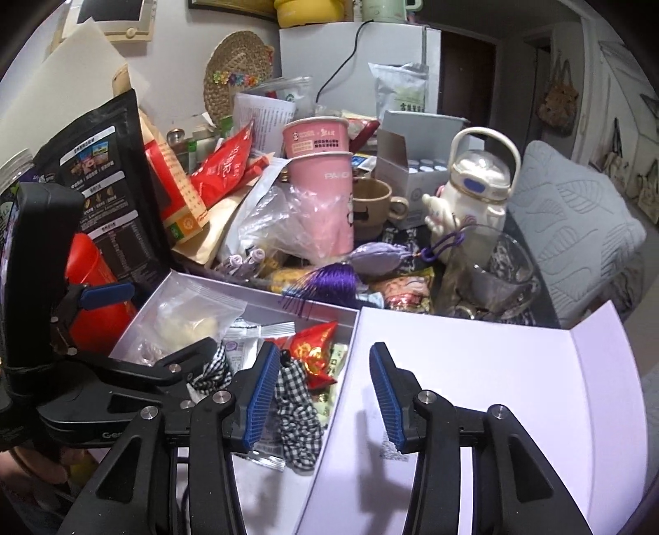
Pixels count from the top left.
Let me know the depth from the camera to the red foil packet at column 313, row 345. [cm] It's 20.7 centimetres away.
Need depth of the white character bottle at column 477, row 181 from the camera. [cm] I'd say 23.1 centimetres.
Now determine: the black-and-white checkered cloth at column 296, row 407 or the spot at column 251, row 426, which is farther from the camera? It's the black-and-white checkered cloth at column 296, row 407.
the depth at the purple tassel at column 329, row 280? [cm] Estimated at 22.5 centimetres.
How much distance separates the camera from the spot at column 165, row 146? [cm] It's about 21.8 centimetres away.
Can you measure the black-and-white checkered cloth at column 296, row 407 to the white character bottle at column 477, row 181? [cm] Roughly 28.8 centimetres in a straight line.
